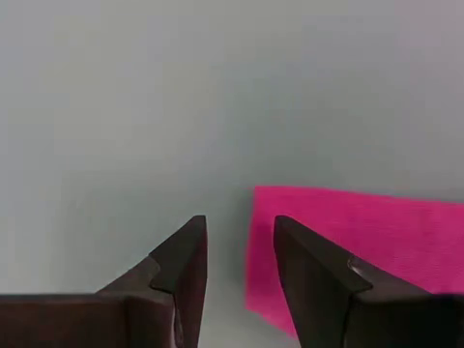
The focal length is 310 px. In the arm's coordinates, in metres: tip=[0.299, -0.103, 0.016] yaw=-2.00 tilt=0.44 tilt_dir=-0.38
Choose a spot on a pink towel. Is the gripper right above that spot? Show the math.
Pink towel: pixel (442, 243)
Going straight down, the gripper lands at: (237, 227)
Gap right in the picture: about 0.080 m
Gap up in the picture: about -0.006 m
Picture right, in the arm's axes = (cos(yaw), sin(yaw)) = (cos(-2.00), sin(-2.00)) = (-0.416, -0.909)
Picture up, in the arm's axes = (-sin(yaw), cos(yaw)) = (0.909, -0.416)
Move = gap right * picture right + gap up * picture up = 0.080 * (-0.416, -0.909) + (-0.006) * (0.909, -0.416) = (-0.039, -0.070) m
New position = tip + move = (0.299, -0.103) + (-0.039, -0.070) = (0.260, -0.173) m
Length of the move = sqrt((-0.039)^2 + (-0.070)^2) = 0.080 m
Lined up (within 0.02 m)? 0.080 >= 0.02, so no
